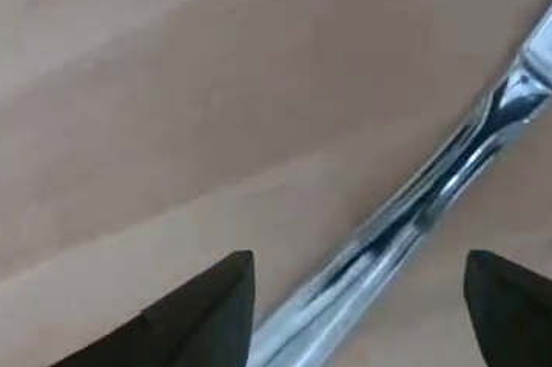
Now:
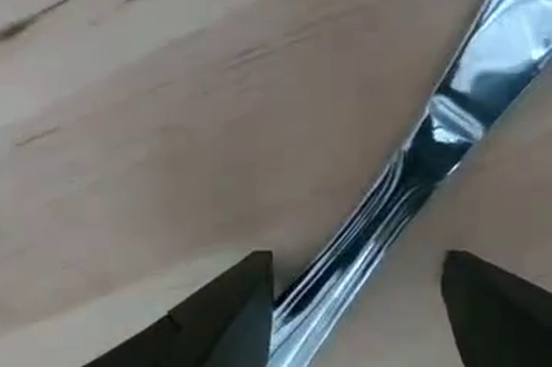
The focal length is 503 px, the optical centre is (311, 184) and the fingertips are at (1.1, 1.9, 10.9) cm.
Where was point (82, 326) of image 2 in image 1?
[133, 247]
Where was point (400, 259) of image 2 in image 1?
[467, 207]
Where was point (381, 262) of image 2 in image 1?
[449, 210]
